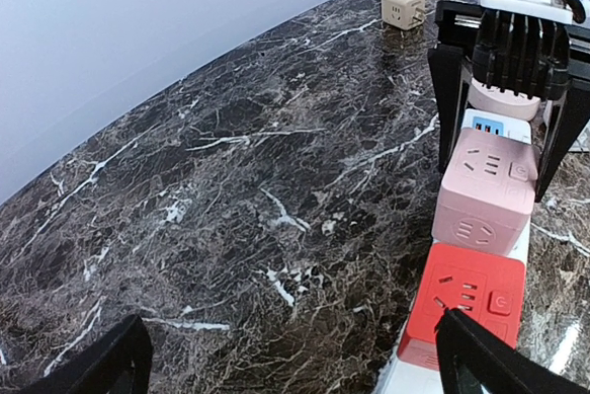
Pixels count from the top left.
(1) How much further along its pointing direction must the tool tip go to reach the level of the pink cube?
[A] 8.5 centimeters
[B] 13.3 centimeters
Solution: [A]
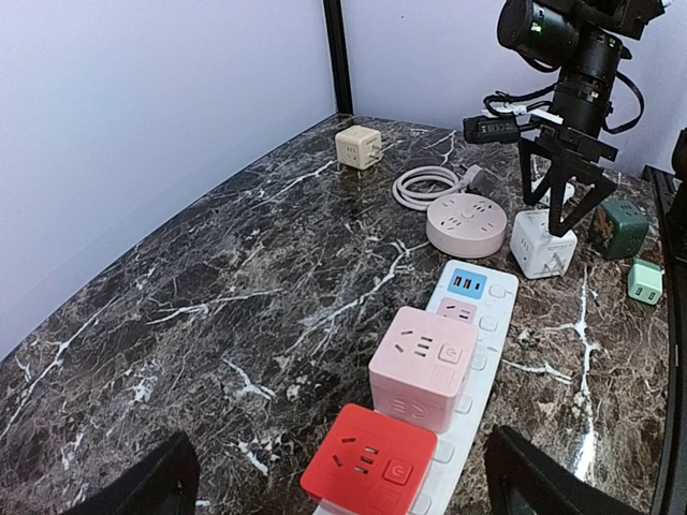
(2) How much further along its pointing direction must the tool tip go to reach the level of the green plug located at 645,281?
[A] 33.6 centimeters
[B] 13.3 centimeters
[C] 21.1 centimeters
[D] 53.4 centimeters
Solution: [C]
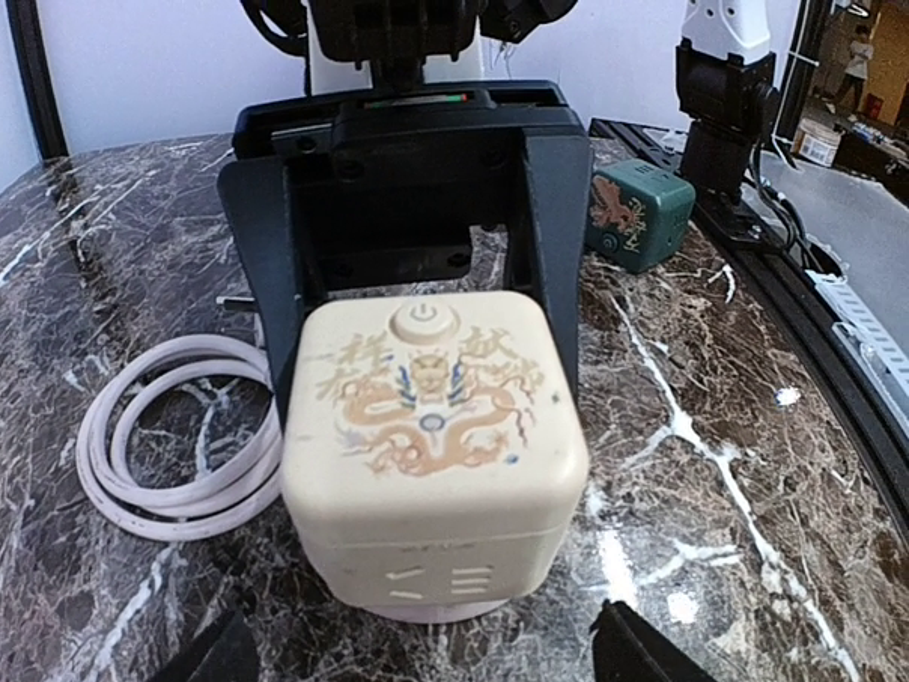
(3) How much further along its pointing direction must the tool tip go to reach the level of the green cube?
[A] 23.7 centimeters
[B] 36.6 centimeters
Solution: [A]
